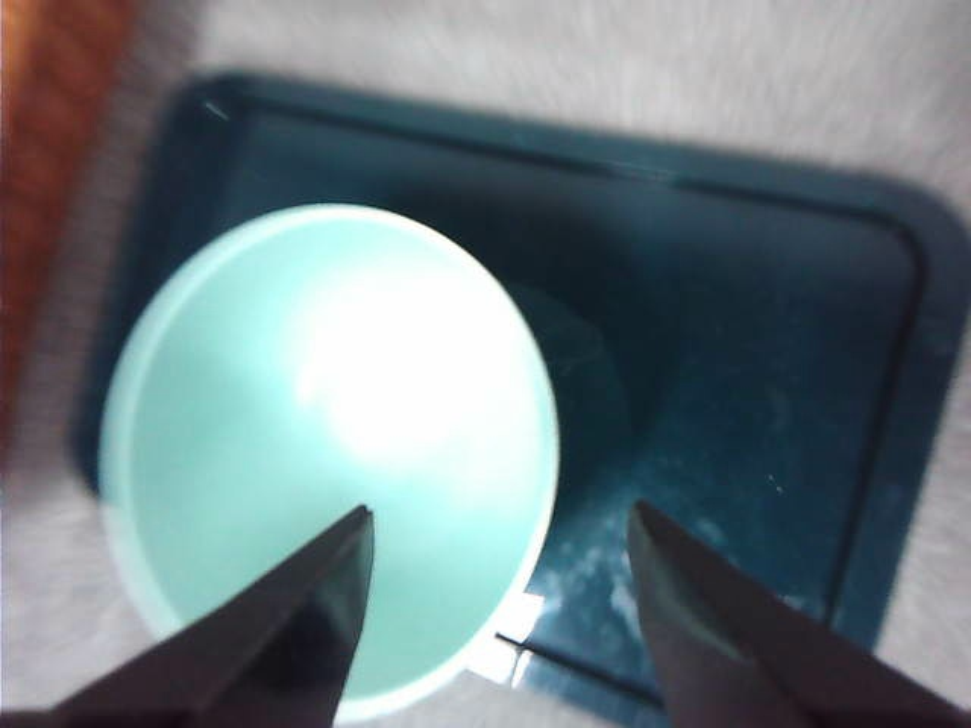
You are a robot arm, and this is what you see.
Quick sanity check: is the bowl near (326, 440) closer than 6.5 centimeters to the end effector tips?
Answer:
No
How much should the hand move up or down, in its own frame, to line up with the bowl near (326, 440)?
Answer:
3.3 centimeters down
